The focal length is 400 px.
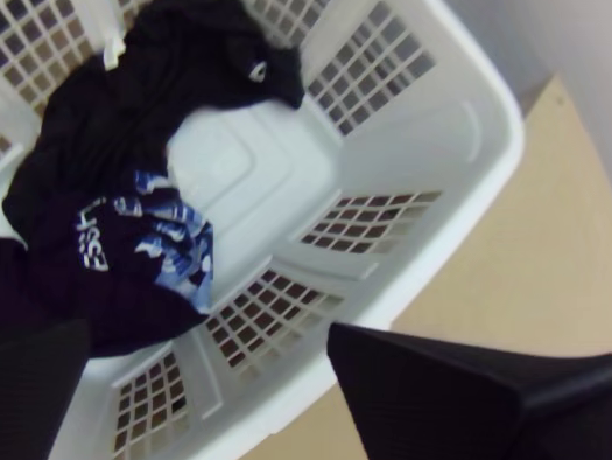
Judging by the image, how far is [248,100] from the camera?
470 mm

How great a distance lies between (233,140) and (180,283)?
197 millimetres

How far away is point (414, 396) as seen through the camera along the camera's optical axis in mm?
74

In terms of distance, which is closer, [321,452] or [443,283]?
[321,452]

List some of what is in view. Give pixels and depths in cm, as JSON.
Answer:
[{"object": "black garment", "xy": [91, 129], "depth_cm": 40.6}]

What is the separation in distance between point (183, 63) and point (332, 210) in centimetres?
25.1

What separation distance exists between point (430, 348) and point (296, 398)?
18.8 centimetres

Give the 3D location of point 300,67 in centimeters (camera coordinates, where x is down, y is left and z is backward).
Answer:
(-19.9, 0.0, -47.0)

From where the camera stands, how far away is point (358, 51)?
40.0 centimetres

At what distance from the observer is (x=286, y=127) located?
0.52m

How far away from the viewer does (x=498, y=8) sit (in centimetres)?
48.4

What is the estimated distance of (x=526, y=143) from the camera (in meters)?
0.34

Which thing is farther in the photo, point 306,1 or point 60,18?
point 306,1

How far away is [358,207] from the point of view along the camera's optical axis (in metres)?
0.44

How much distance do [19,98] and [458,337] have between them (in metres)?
0.49

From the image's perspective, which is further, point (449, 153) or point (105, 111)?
point (105, 111)

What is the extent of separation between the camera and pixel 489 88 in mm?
320

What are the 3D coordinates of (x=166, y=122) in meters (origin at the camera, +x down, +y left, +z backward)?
(-0.118, 0.147, -0.404)
